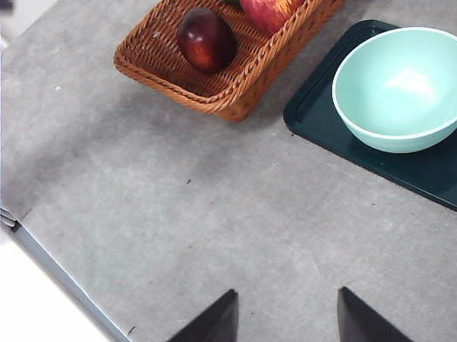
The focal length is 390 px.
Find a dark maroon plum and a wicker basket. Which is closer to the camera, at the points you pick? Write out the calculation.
Dark maroon plum: pixel (207, 41), depth ≈ 43.0 cm
Wicker basket: pixel (170, 73), depth ≈ 49.7 cm
Comparison: 43.0 < 49.7
Closer: dark maroon plum
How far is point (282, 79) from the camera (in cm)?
45.3
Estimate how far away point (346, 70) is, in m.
0.358
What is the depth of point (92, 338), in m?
0.372
